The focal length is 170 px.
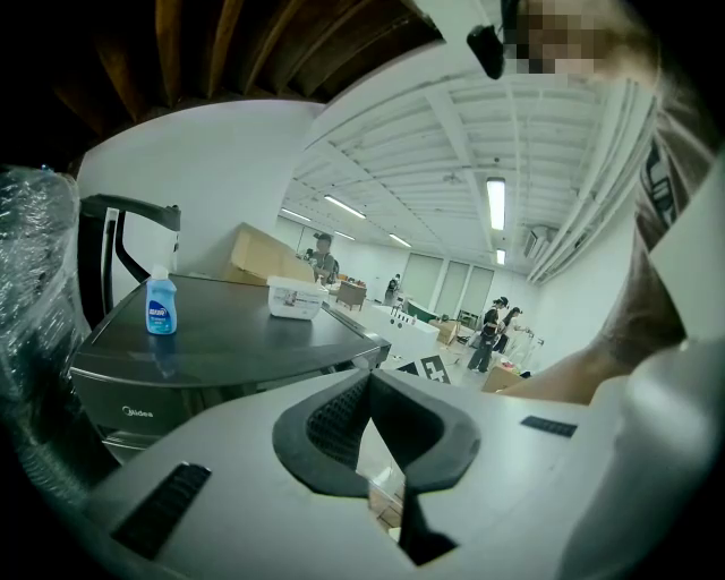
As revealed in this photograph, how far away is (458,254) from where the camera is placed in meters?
4.236

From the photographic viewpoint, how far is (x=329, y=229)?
17.470 ft

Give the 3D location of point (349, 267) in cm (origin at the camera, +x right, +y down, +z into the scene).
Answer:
(-56.1, -67.7, 569.9)

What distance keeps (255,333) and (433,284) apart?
4.674 m

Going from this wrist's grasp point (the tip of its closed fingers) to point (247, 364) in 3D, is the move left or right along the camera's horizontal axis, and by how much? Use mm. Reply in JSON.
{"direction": "left", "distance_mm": 191}

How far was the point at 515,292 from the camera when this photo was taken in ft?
12.074

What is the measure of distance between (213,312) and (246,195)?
4.500ft

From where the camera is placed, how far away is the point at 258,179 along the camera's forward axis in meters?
1.214

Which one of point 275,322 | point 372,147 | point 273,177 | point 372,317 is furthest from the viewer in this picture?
point 372,317

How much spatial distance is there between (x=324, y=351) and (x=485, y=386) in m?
2.643

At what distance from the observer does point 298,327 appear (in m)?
0.405

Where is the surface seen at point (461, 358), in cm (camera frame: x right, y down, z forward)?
(222.8, 165.2, 353.7)

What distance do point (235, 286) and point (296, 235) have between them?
539.4 cm

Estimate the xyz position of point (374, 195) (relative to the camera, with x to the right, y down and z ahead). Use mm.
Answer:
(171, -1939, 3320)

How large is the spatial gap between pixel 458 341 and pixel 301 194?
6240 mm

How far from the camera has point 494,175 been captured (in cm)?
152.0

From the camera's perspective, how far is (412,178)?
236.7 cm

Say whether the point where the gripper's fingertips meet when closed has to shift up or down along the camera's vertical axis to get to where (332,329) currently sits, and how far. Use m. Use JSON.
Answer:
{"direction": "down", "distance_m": 0.061}

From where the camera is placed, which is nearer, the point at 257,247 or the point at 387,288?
the point at 257,247

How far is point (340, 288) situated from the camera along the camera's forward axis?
5343 mm

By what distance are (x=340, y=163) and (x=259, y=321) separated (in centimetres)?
280.4

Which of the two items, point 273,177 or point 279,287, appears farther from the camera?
point 273,177

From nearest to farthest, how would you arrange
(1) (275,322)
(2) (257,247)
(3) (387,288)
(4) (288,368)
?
(4) (288,368) → (1) (275,322) → (2) (257,247) → (3) (387,288)

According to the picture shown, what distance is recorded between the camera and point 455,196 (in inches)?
94.05

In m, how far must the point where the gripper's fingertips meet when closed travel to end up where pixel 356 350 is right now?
0.288

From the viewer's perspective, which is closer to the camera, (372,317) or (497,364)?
(497,364)

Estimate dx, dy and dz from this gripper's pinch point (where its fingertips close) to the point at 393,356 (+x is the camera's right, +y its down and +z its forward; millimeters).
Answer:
(506, 1227, 2945)
